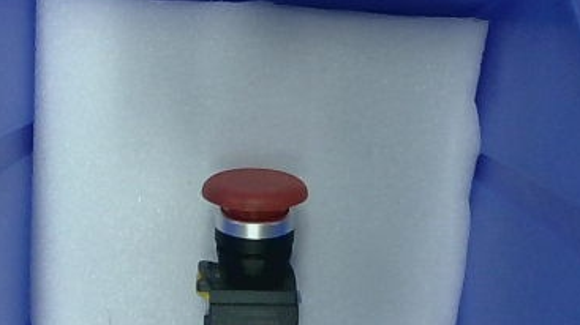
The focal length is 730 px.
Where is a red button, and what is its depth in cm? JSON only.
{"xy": [253, 194], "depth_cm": 25.2}
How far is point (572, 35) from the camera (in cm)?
21.5
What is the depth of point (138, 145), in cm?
28.3
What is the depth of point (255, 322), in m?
0.263
